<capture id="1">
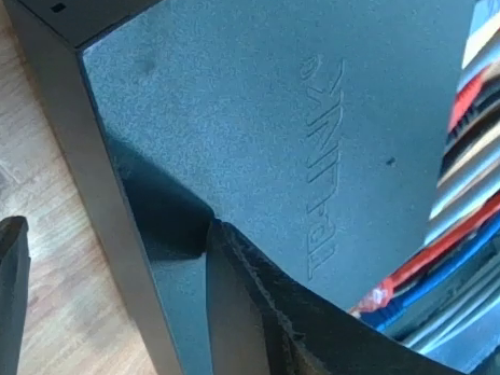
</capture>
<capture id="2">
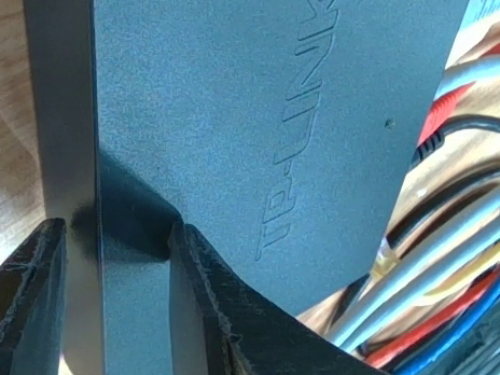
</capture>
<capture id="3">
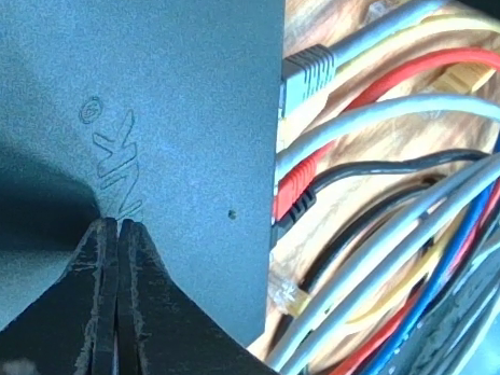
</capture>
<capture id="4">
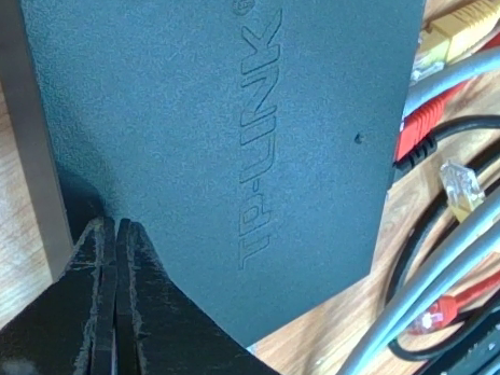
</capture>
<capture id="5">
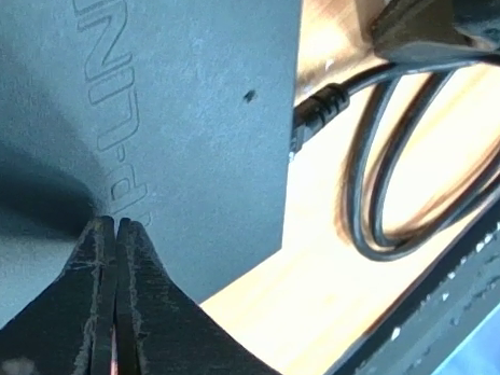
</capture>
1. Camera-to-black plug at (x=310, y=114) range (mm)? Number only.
210
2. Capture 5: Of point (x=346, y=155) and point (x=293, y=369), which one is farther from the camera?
point (x=293, y=369)
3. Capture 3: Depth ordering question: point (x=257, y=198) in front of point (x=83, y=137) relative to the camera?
nope
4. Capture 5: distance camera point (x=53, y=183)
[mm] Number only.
137
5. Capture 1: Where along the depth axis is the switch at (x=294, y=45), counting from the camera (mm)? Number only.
136
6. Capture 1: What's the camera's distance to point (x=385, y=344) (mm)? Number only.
91
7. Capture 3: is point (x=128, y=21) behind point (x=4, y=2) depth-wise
yep
